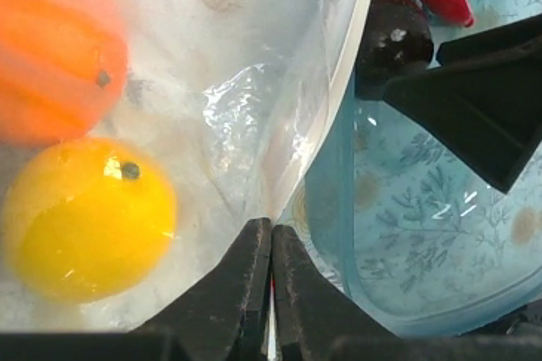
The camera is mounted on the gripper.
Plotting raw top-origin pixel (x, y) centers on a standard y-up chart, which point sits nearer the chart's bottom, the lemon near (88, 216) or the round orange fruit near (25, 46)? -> the round orange fruit
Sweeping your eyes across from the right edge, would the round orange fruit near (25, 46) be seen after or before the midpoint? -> after
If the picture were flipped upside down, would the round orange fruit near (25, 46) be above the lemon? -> no
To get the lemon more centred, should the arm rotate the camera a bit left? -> yes
